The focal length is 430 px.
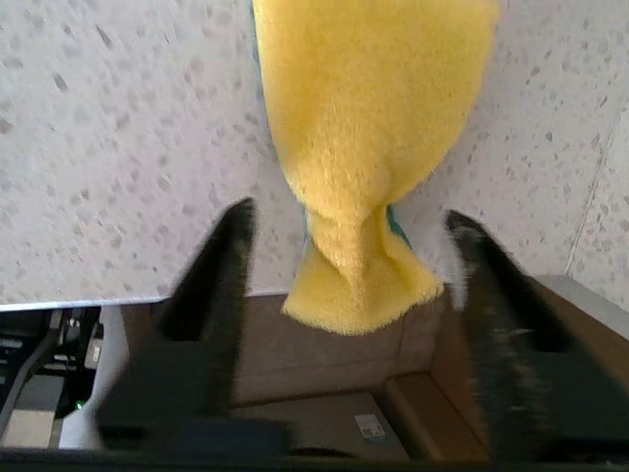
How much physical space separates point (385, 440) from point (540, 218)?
1112mm

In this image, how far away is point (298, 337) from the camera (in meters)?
1.172

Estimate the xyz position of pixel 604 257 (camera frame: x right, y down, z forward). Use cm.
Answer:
(11.1, 0.8, 16.1)

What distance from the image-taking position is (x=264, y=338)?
1.151m

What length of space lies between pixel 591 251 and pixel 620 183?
2.7 centimetres

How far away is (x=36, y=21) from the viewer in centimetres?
10.4

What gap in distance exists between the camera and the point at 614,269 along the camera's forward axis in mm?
159

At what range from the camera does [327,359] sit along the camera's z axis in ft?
3.990

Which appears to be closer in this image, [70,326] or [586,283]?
[586,283]

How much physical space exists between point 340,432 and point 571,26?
3.855 feet

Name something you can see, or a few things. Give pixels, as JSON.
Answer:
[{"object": "sponge", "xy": [373, 131]}]

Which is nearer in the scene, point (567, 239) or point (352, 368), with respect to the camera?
point (567, 239)

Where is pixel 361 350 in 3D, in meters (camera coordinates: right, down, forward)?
(0.137, 0.333, 1.232)

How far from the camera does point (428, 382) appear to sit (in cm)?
128.9

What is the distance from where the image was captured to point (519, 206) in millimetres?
156

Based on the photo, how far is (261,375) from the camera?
3.881 ft

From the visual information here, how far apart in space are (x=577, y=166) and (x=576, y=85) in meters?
0.029

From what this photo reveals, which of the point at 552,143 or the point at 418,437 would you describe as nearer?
the point at 552,143
